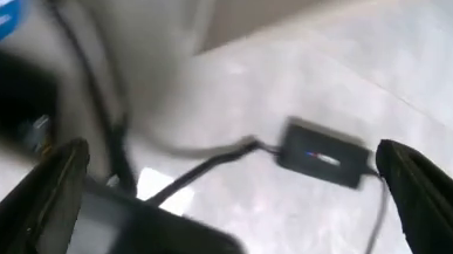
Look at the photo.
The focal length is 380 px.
(1) I'm about to grab the black adapter. How wide is it? No need to be exact. Tell me briefly.
Solution: About 10 centimetres, judging by the image.
